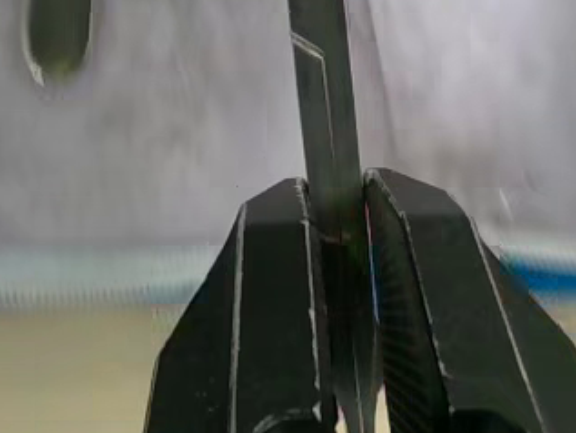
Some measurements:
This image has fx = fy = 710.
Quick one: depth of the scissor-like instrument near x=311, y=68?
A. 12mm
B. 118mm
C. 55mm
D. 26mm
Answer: B.
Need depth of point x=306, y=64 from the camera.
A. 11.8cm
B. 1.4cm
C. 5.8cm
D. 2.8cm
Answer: A.
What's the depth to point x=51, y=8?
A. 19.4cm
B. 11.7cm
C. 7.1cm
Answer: B.
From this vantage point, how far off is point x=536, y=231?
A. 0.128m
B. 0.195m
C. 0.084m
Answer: A.
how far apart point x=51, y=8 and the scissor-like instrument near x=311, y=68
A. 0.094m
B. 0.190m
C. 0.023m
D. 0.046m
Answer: D.
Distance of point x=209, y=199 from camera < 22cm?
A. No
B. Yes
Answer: B.
